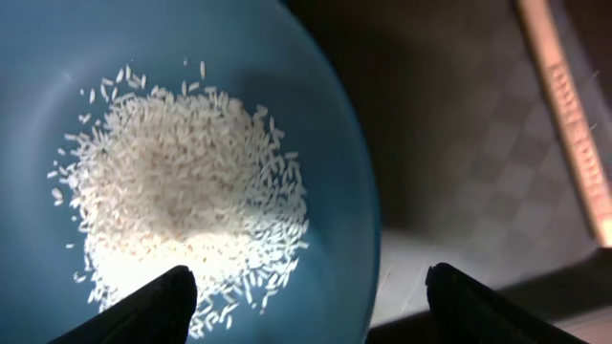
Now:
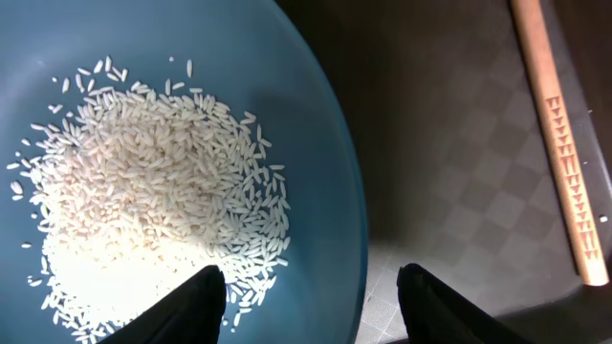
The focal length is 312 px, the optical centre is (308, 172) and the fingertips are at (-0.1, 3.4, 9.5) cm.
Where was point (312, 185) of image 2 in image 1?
[325, 169]
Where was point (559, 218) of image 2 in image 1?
[570, 184]
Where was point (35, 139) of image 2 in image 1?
[70, 148]
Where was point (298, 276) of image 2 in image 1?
[319, 258]
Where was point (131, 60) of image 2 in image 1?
[149, 66]
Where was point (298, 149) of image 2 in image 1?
[310, 136]
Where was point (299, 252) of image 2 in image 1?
[320, 234]
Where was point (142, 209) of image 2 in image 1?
[170, 204]
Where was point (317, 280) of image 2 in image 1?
[338, 260]
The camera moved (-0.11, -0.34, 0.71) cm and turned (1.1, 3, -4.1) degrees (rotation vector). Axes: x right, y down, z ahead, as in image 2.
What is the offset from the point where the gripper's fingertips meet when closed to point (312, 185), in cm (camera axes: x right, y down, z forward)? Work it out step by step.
Match in image 1: (325, 169)
Lens distortion: small
With the camera's turn undone = (325, 169) rotated by (-1.1, -3, 4.1) degrees = (309, 176)
Shift in y = 176 - 185 = -9 px, too small to triangulate
Depth by eye ≈ 11.8 cm
Right of the camera = (x - centre x) · depth / focal length = (312 - 308) · 11.8 / 312 = 0.2 cm
Down from the camera = (y - centre y) · depth / focal length = (185 - 172) · 11.8 / 312 = 0.5 cm
From the fingertips = (right, down, depth) - fingertips = (0.2, 0.5, 11.8) - (-0.1, 3.4, 9.5) = (0.3, -2.9, 2.3) cm
If I closed now, would that point be between the fingertips? no
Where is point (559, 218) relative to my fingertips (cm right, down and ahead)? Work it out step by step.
Match in image 1: (570, 184)
Lens distortion: small
With the camera's turn undone = (570, 184) rotated by (-1.1, -3, 4.1) degrees = (542, 207)
Shift in x = 542 - 559 = -17 px
Pixels from centre = 542 - 308 = 234 px
Depth = (focal length · move right - pixels from centre · move ahead) / shift = (312 · (-0.11) - 234 · 0.71) / (-17) = (-34.32 - 166.14) / (-17) = -200.46 / (-17) = 11.8 cm
Right of the camera ≈ 9.7 cm
Down from the camera ≈ 1.7 cm
From the fingertips = (right, down, depth) - fingertips = (9.7, 1.7, 11.8) - (-0.1, 3.4, 9.5) = (9.8, -1.7, 2.3) cm
If I closed now, would that point be between the fingertips? no
